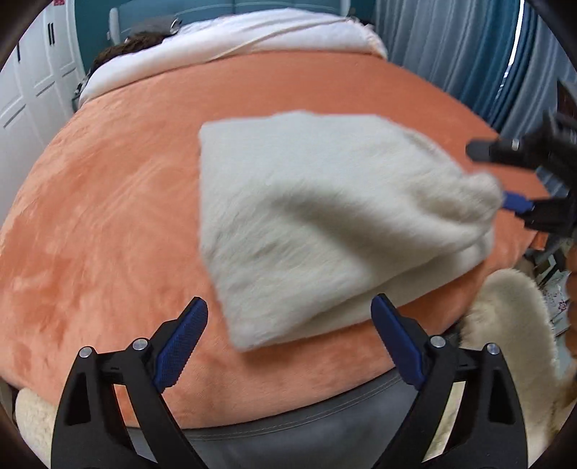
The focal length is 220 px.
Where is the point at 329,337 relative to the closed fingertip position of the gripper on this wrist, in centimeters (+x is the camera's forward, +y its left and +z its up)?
(1.6, -2.9, -4.0)

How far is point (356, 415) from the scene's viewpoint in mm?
111

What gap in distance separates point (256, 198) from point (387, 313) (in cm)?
8.9

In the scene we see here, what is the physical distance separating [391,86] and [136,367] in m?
0.778

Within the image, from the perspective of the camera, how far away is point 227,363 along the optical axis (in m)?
0.130

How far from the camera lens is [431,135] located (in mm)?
341

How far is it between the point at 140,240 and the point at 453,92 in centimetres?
186.9

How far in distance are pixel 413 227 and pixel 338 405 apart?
0.128 metres

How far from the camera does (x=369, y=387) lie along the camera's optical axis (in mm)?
124

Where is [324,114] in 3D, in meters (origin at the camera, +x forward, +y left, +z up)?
(0.333, -0.060, 0.201)

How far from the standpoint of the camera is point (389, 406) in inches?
4.47

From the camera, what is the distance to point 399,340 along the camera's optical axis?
0.240ft

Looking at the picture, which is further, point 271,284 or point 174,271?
point 174,271

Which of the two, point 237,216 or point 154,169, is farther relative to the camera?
point 154,169

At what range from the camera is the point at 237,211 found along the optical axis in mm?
120

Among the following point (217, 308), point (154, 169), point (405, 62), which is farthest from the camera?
point (405, 62)

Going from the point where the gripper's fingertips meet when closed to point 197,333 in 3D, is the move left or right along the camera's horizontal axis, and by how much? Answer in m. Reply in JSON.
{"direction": "left", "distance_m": 0.043}

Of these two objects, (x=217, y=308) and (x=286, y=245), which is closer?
(x=286, y=245)

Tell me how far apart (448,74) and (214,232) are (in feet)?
6.156

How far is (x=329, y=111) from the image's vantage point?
342mm

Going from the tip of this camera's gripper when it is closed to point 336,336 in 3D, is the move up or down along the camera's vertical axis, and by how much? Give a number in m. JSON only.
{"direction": "down", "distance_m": 0.040}

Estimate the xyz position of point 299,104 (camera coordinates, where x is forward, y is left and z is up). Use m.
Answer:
(0.350, -0.019, 0.231)

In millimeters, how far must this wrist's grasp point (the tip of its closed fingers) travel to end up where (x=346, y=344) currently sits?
63

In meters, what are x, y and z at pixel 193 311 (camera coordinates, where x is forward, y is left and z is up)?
(0.090, 0.043, -0.035)

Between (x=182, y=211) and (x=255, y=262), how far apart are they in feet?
0.428

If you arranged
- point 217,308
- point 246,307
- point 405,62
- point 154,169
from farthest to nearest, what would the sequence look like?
point 405,62, point 154,169, point 217,308, point 246,307

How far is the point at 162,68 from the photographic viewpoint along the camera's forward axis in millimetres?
594
